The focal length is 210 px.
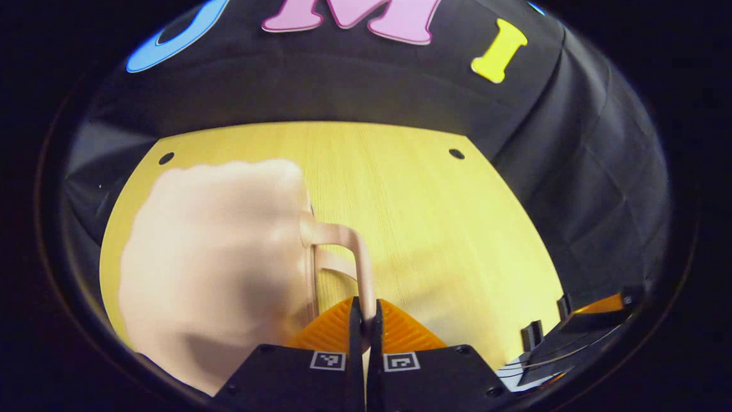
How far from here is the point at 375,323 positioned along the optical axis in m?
0.102

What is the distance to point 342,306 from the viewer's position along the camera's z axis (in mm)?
121

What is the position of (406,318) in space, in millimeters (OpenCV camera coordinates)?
(25, 79, 107)

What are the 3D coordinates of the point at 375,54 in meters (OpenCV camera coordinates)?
(0.015, -0.301, 0.262)

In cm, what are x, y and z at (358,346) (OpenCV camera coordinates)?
(-0.4, 7.8, 7.7)

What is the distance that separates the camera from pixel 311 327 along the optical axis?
93mm

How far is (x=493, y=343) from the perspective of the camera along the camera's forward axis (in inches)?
8.17

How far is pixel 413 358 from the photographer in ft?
0.200

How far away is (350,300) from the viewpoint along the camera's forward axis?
0.129 m

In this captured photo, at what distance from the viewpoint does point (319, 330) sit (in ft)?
0.299

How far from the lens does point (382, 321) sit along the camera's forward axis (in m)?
0.103

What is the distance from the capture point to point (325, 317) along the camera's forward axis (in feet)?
0.347
